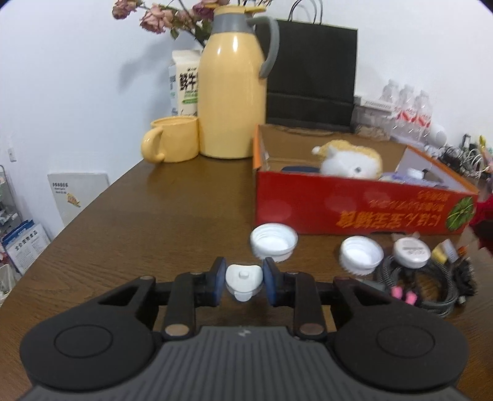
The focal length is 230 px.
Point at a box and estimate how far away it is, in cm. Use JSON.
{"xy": [354, 210], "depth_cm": 21.8}
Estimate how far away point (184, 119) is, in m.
0.459
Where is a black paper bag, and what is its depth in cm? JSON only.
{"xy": [311, 77], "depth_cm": 47.7}
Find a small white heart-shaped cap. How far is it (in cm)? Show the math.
Position in the image: (243, 279)
Endpoints: (243, 302), (244, 265)
Apparent size = √((244 − 243)² + (302 − 265)²) = 37 px
Actual size ≈ 2.1 cm
Distance = focal length × actual size ÷ apparent size = 230 × 2.1 ÷ 37 = 13.1 cm
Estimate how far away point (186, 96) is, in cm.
46.2
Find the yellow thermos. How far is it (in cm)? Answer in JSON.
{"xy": [233, 93], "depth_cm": 37.9}
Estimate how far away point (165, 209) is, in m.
0.280
